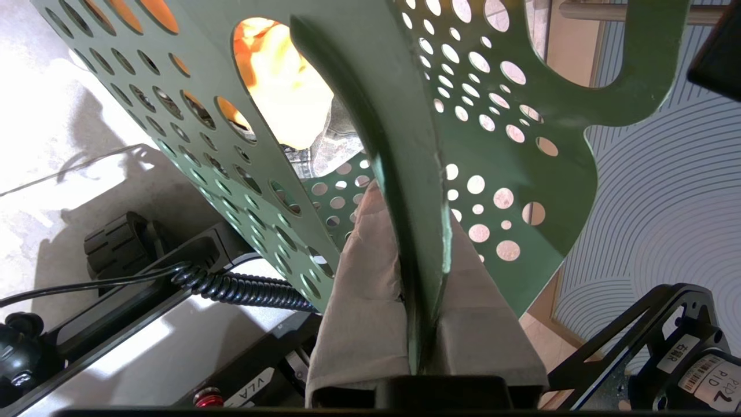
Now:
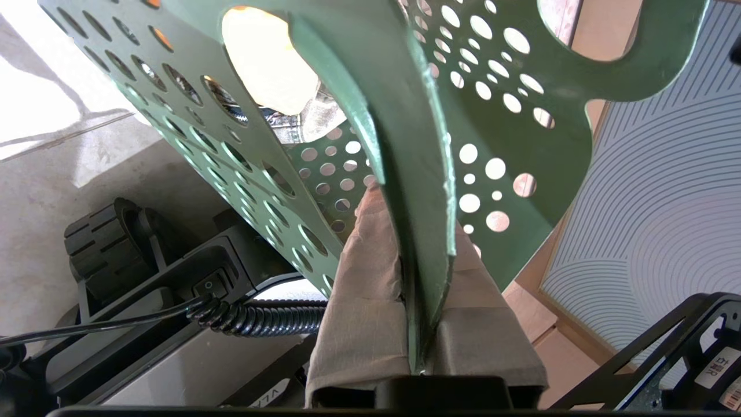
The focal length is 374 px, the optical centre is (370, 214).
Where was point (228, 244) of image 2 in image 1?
[215, 234]
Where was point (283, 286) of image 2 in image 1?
[255, 265]
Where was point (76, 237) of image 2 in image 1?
[93, 240]
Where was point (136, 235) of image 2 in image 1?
[143, 239]
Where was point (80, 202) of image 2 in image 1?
[101, 217]
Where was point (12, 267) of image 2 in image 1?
[40, 275]
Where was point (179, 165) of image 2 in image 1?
[185, 185]
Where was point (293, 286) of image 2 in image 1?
[264, 266]
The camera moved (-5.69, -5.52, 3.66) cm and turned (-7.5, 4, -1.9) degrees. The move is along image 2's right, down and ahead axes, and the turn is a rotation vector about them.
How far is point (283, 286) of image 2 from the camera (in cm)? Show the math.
In image 1: (255, 265)
Lens distortion: small
With the camera's turn undone = (255, 265) rotated by (7.5, -4, 1.9) degrees = (226, 212)
Shift in y = 212 - 286 = -74 px
Pixels from centre = 212 - 214 = -2 px
Depth = (focal length * move down - pixels from centre * move ahead) / shift = (374 * (-5.52) - (-2) * 3.66) / (-74) = (-2064.48 - (-7.32)) / (-74) = -2057.16 / (-74) = 27.8 cm
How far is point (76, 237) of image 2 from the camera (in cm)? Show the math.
In image 1: (93, 240)
Lens distortion: small
With the camera's turn undone = (93, 240) rotated by (7.5, -4, 1.9) degrees = (50, 181)
Shift in y = 181 - 237 = -56 px
Pixels from centre = 181 - 214 = -33 px
Depth = (focal length * move down - pixels from centre * move ahead) / shift = (374 * (-5.52) - (-33) * 3.66) / (-56) = (-2064.48 - (-120.78)) / (-56) = -1943.7 / (-56) = 34.7 cm
